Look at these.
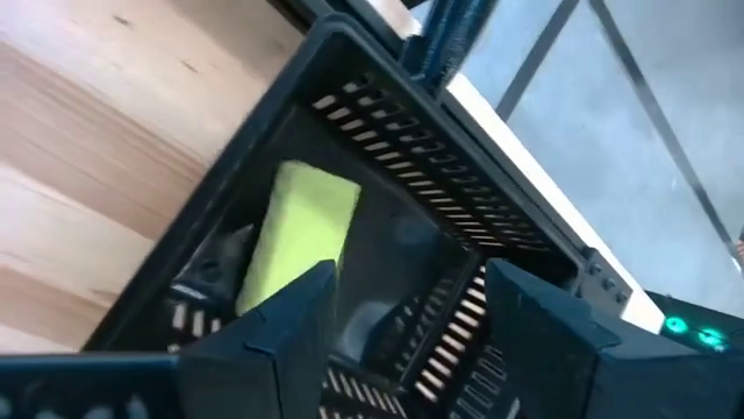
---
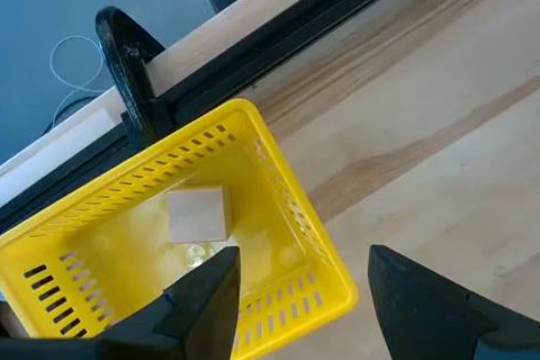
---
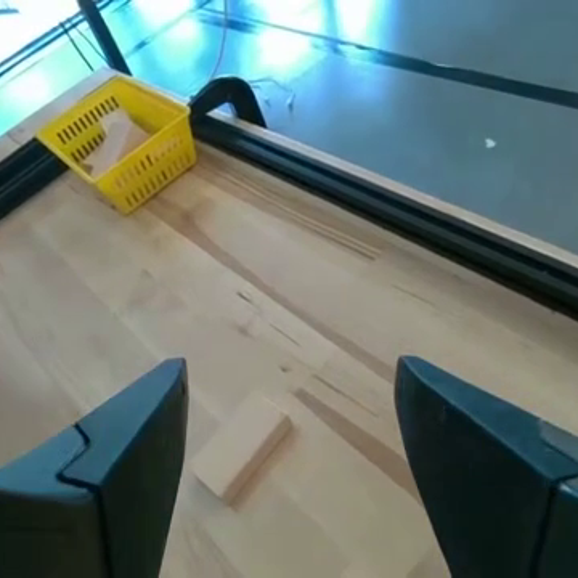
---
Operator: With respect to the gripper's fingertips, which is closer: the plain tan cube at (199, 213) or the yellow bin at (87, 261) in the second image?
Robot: plain tan cube
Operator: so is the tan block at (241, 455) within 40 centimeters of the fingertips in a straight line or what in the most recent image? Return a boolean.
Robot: True
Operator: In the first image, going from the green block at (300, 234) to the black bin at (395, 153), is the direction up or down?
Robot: up
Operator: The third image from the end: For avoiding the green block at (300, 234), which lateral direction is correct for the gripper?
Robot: right
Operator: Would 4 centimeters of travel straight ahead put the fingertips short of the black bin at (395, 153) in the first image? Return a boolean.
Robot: True
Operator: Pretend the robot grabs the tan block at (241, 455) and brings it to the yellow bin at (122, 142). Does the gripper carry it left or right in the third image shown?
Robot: left
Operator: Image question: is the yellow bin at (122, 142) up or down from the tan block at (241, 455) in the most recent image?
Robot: up
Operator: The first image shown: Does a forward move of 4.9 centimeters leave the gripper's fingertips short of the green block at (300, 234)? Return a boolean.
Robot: False
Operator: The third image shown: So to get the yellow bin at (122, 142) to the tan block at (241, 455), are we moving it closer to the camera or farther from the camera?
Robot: closer
